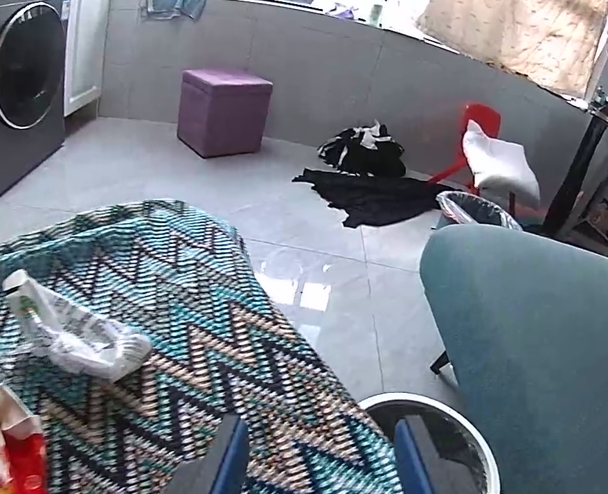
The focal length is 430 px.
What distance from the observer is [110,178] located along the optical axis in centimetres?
151.8

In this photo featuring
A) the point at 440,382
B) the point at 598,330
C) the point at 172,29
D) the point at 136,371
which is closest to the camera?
the point at 136,371

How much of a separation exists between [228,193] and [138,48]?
1.046 m

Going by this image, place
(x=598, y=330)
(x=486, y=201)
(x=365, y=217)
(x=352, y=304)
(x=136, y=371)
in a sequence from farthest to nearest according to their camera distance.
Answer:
(x=365, y=217) → (x=486, y=201) → (x=352, y=304) → (x=598, y=330) → (x=136, y=371)

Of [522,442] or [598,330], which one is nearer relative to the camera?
[522,442]

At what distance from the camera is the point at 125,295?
0.347 metres

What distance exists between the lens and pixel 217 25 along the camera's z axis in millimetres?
1843

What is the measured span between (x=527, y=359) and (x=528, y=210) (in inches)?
68.16

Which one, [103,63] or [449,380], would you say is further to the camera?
[103,63]

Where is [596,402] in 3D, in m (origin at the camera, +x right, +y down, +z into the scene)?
(0.438, 0.215, 0.493)

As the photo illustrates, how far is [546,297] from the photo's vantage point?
26.05 inches

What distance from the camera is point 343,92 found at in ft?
6.580

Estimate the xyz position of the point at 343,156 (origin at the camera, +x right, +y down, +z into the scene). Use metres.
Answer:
(0.178, -0.422, 1.951)

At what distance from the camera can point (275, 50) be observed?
190.8 cm

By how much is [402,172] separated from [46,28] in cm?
171.0

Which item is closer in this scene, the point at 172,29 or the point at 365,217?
the point at 365,217

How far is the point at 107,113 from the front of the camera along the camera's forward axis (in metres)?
2.057

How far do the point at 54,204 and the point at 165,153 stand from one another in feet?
1.967

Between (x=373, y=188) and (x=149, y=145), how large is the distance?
1020mm

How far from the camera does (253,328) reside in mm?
346

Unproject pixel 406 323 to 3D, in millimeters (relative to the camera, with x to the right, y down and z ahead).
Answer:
(287, 212, 1157)

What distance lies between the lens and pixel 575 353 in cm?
56.5

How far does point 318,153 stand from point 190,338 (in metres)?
1.852
